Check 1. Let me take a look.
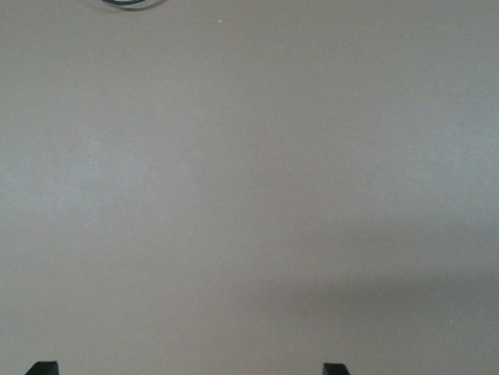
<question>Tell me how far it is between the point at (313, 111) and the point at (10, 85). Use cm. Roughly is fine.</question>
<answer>About 41 cm.</answer>
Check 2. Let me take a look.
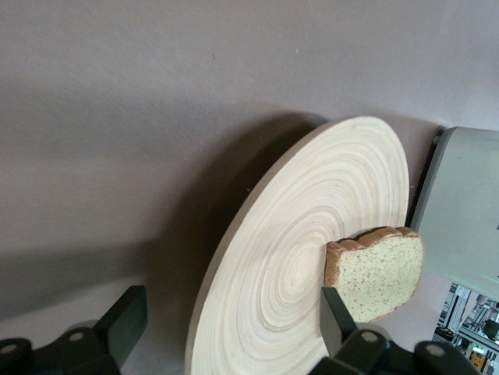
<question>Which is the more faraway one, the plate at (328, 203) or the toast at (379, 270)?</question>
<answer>The toast.</answer>
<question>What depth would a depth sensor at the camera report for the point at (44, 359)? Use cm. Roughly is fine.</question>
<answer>About 10 cm.</answer>
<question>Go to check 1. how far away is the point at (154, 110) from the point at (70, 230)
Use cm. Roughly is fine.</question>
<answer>About 20 cm.</answer>
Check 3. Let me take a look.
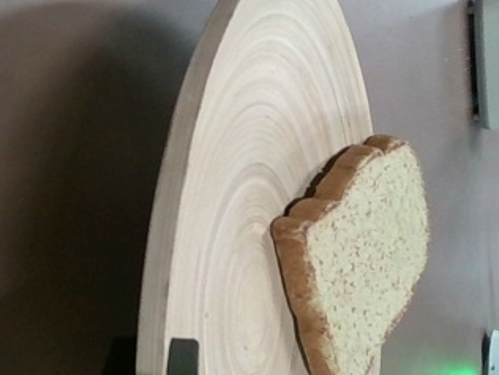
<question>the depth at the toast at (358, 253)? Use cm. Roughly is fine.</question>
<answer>About 33 cm.</answer>
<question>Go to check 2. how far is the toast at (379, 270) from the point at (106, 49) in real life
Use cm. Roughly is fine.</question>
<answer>About 32 cm.</answer>
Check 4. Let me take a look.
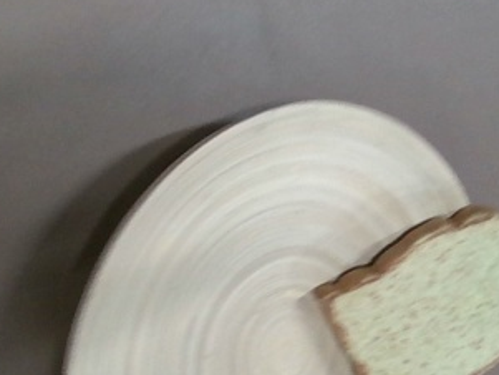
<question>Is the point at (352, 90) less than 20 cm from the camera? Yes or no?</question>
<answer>No.</answer>
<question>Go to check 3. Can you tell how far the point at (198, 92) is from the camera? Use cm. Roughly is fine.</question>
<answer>About 18 cm.</answer>
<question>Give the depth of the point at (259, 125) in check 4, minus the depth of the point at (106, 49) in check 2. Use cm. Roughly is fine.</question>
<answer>20 cm.</answer>
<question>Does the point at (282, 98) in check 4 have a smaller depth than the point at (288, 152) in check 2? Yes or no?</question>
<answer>No.</answer>
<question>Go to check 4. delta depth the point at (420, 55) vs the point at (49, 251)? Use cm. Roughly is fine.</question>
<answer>About 14 cm.</answer>
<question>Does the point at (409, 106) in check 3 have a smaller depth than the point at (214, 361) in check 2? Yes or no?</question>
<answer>No.</answer>
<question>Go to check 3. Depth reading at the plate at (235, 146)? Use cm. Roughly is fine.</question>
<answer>About 25 cm.</answer>
